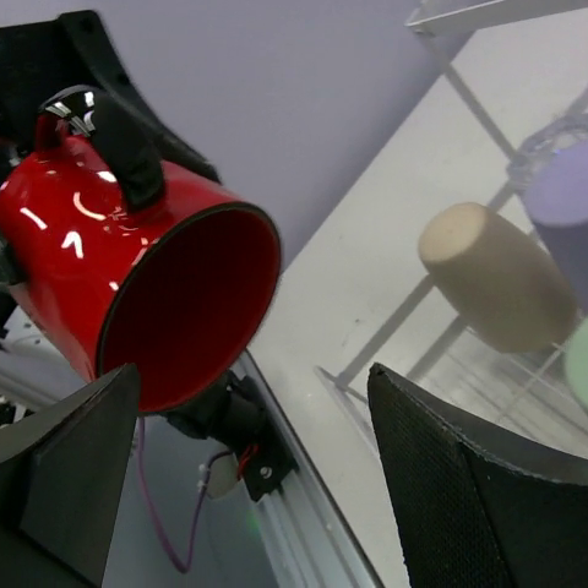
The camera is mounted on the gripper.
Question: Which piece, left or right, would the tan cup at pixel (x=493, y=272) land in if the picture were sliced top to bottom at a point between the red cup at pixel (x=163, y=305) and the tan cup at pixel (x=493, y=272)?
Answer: right

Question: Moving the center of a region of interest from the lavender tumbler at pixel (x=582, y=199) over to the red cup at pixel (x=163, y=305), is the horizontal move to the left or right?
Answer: left

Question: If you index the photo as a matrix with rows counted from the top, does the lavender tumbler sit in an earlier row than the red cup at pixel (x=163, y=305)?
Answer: yes

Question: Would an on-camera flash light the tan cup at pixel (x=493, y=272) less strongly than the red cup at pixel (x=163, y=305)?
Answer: yes

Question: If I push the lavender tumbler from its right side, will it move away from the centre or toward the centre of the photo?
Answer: toward the centre

